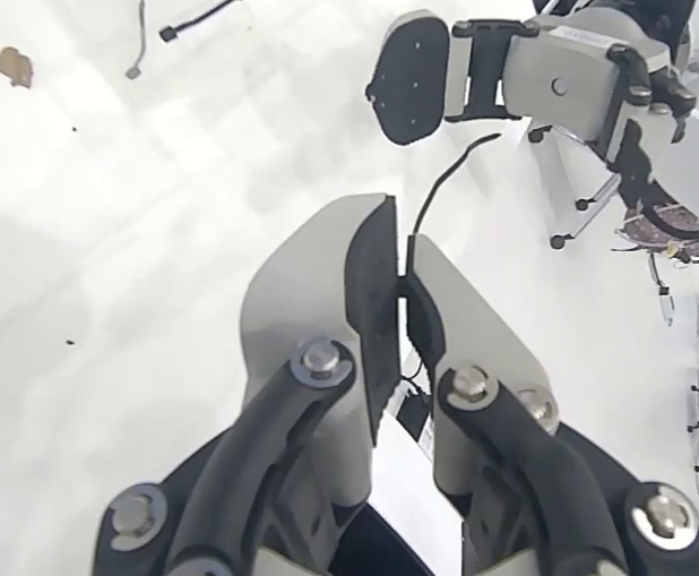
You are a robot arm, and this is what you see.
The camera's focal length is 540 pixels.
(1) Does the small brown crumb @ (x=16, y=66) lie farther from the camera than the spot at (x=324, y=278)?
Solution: Yes.
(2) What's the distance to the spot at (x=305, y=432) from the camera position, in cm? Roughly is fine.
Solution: 8
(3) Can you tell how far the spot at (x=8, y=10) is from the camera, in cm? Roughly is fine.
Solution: 19
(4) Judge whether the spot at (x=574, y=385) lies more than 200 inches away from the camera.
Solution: No.
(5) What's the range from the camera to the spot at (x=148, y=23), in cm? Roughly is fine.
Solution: 23
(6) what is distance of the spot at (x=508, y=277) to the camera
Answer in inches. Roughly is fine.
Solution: 84
